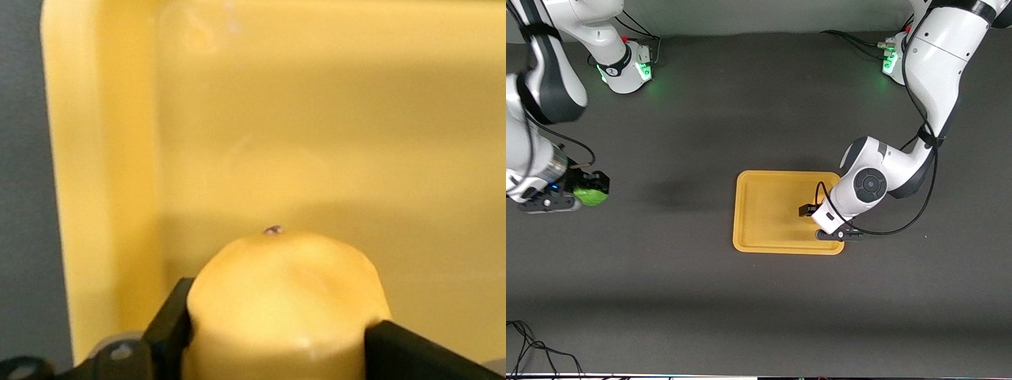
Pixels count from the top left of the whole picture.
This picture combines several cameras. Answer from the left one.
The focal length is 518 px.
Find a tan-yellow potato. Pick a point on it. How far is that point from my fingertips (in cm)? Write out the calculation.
Where the fingertips would meet: at (293, 325), depth ≈ 16.4 cm
Tan-yellow potato: at (284, 325), depth ≈ 12.5 cm
Ahead = object depth − fingertip depth = 12.5 − 16.4 = -3.9 cm
Right of the fingertips ≈ 0.0 cm
Down from the fingertips ≈ -1.5 cm
Distance = √(ahead² + right² + down²) = √((-3.9)² + 0.0² + (-1.5)²) = 4.2 cm
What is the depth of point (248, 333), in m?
0.12
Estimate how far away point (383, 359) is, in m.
0.12
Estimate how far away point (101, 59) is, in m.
0.14
